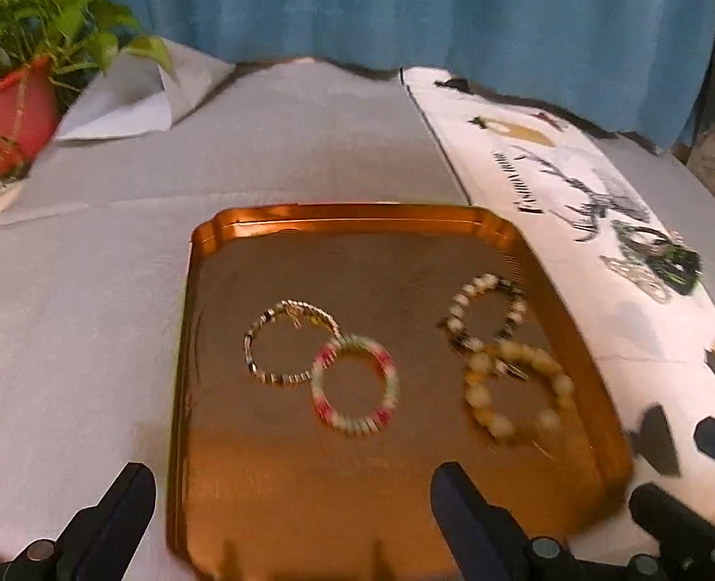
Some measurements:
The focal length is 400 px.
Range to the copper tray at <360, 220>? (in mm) 310 mm.
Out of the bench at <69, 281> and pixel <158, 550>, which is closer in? Pixel <158, 550>.
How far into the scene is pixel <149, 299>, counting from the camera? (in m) 0.245 m.
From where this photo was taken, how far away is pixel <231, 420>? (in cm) 19.3 cm.
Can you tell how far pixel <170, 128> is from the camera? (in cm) 43.6 cm.
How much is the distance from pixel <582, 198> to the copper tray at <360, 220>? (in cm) 28.9 cm.
